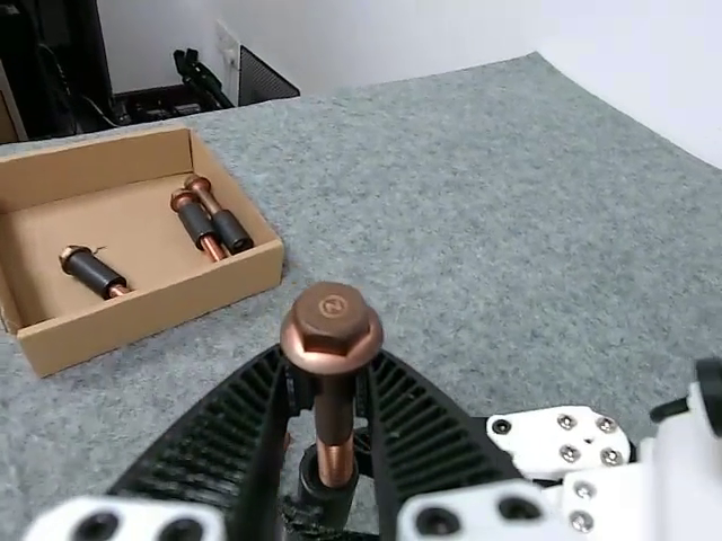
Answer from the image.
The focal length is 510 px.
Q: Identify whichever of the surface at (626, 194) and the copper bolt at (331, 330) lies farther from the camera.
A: The surface at (626, 194)
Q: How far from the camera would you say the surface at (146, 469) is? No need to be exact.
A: 9 centimetres
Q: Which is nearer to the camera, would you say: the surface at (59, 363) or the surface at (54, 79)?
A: The surface at (59, 363)
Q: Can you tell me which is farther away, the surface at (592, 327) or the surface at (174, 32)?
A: The surface at (174, 32)
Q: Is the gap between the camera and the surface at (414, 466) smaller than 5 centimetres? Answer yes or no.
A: No
